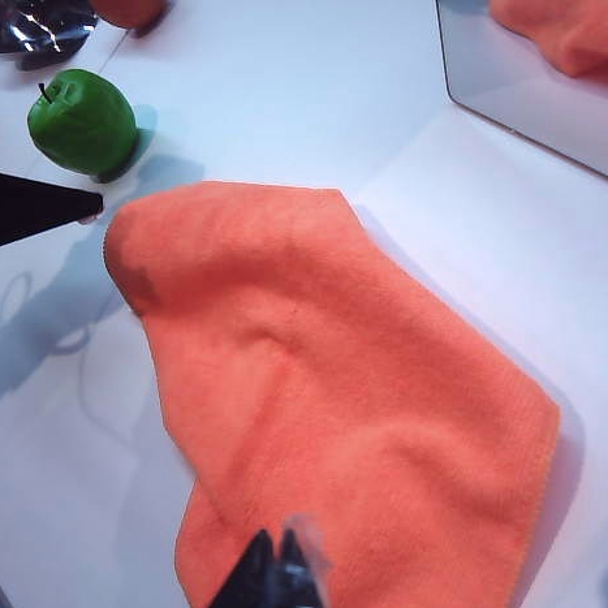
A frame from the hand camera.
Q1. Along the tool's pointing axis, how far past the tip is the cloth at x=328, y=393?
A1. 15.9 centimetres

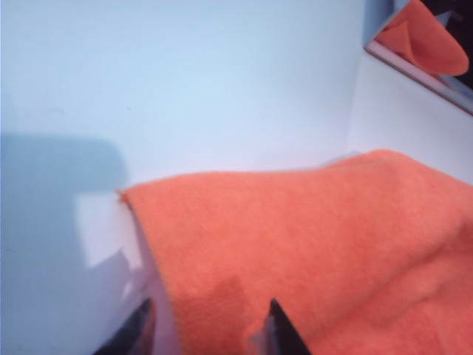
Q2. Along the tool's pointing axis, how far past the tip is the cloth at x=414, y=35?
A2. 19.0 centimetres

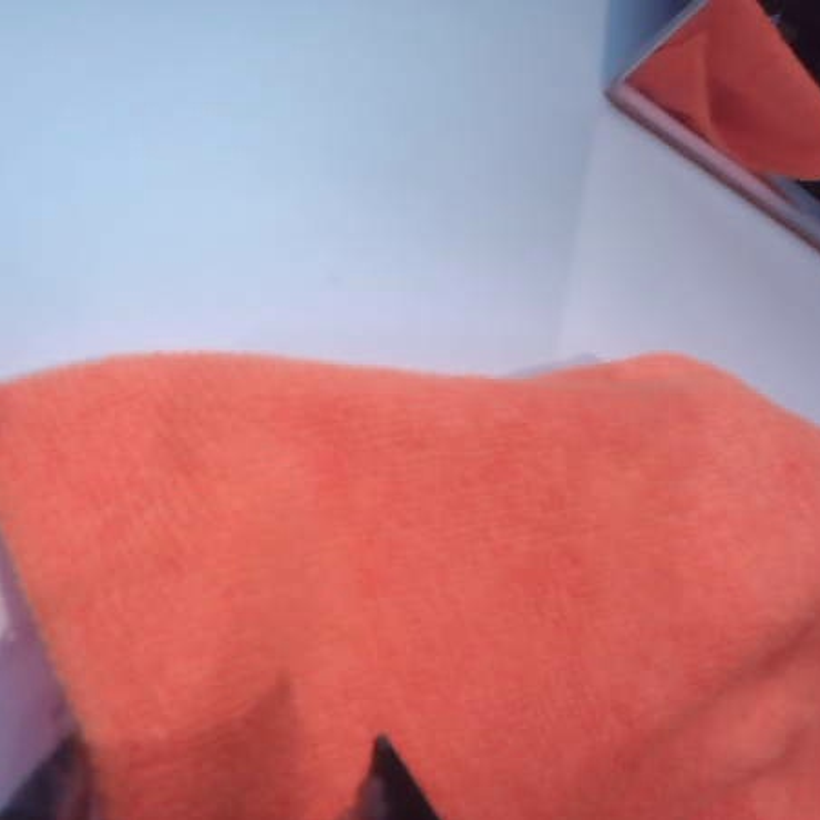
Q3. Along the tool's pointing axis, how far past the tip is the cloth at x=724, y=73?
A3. 17.2 centimetres

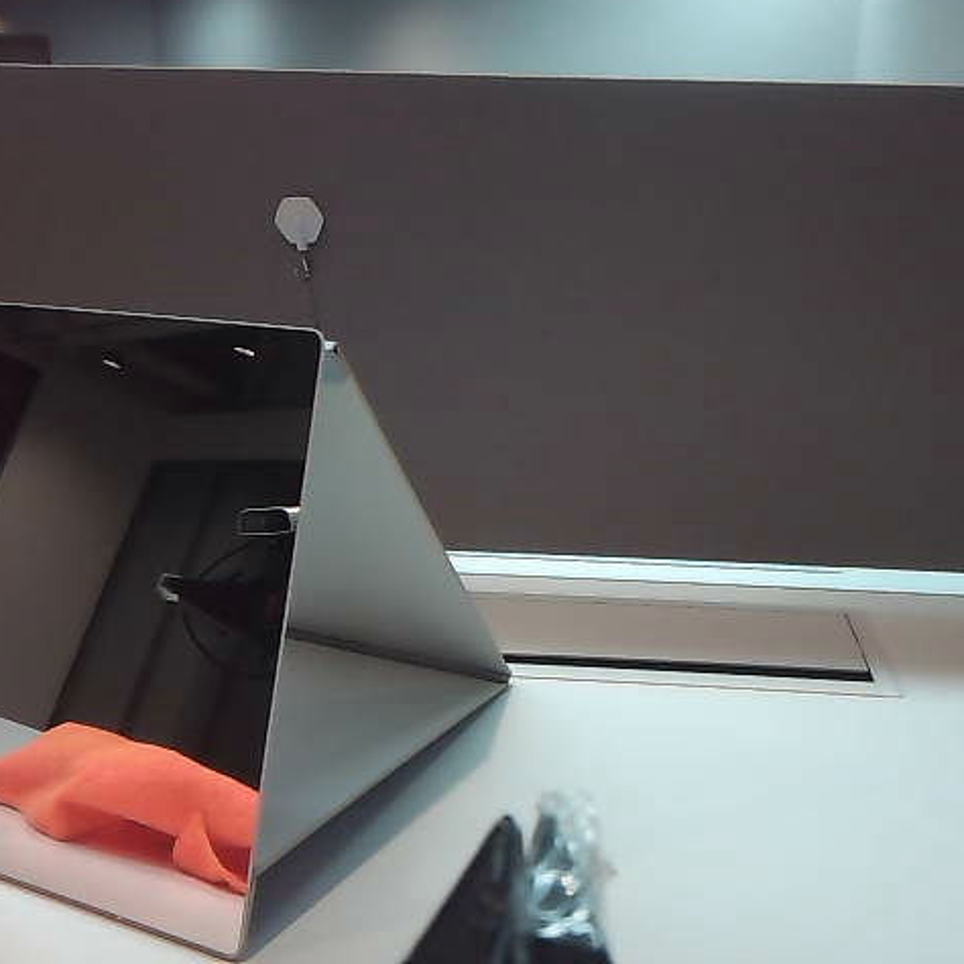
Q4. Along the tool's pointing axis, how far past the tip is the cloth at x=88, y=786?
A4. 16.9 centimetres

